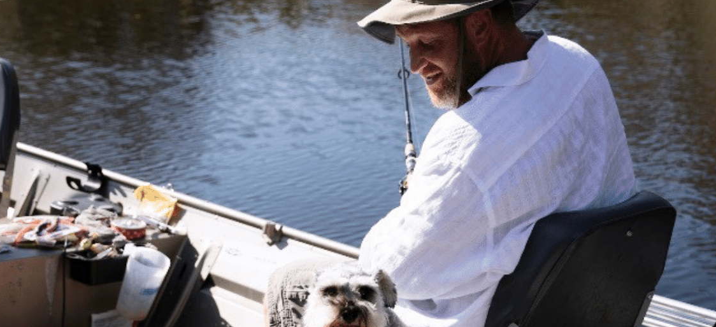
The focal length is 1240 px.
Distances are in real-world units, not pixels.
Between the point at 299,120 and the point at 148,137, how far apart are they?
1301mm

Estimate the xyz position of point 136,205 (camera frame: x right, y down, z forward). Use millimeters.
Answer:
(-941, 177, 5247)

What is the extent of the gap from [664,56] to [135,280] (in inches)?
391

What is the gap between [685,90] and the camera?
11790 millimetres

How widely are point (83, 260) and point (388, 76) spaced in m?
8.07

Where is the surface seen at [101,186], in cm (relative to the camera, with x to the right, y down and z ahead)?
(-114, 10, 549)

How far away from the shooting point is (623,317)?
2.90 meters

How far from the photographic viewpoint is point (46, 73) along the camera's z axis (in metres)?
12.9

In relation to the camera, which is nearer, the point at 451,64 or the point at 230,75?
the point at 451,64

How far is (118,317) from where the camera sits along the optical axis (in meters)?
4.64

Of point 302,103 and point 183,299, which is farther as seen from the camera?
point 302,103

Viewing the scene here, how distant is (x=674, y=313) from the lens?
3436 millimetres

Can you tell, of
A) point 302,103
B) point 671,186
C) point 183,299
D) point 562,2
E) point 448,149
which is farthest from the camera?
point 562,2

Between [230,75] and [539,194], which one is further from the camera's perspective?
[230,75]

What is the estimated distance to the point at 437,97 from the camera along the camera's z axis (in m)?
2.74

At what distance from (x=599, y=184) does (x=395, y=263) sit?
498mm

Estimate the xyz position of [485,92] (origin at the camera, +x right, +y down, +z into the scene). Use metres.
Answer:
(0.27, -0.15, 2.59)

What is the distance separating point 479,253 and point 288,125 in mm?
7921

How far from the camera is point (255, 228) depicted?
4828mm

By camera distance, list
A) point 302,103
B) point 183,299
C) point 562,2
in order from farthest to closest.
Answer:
point 562,2
point 302,103
point 183,299

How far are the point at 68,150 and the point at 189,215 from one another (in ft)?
16.4

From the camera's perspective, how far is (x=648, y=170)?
9.11 m

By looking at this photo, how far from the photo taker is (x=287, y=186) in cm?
860
